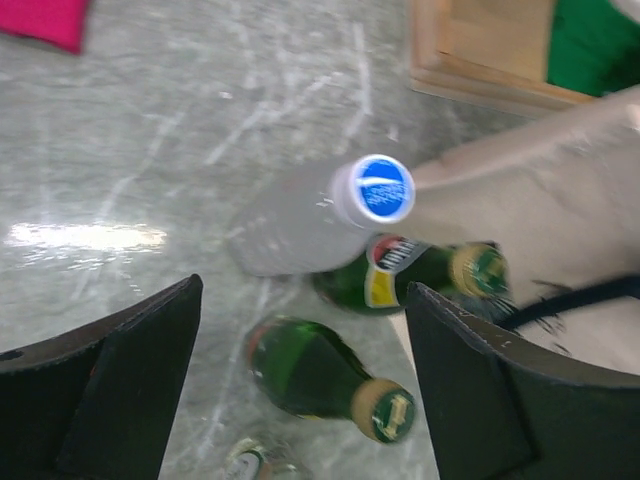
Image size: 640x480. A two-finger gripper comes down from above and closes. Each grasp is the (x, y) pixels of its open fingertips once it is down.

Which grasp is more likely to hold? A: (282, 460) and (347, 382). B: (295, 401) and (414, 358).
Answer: B

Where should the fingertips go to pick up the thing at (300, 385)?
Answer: [[327, 426], [380, 358]]

